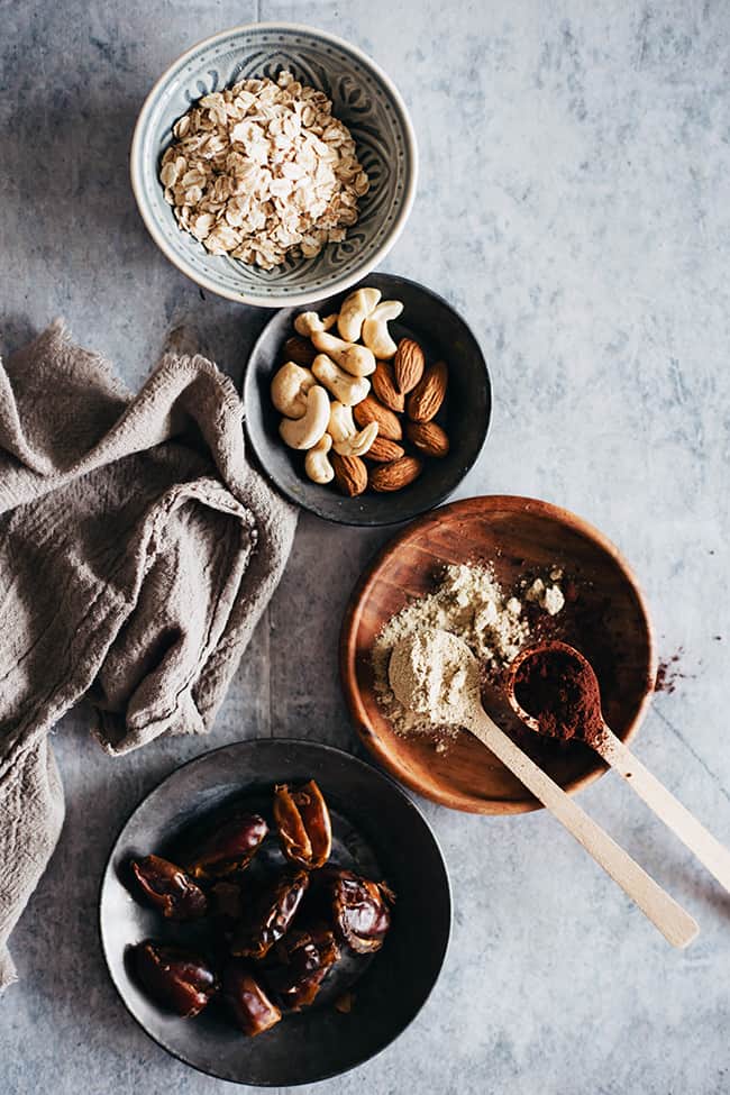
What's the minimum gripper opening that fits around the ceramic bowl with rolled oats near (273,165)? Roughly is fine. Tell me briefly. Looks like 0.12 m.
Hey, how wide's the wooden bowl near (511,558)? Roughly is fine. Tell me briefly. The wooden bowl near (511,558): about 0.14 m.
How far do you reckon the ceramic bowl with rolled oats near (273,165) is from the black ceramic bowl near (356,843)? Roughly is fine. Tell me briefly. Estimated: 0.29 m.
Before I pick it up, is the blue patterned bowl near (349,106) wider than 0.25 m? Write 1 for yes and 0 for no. 0
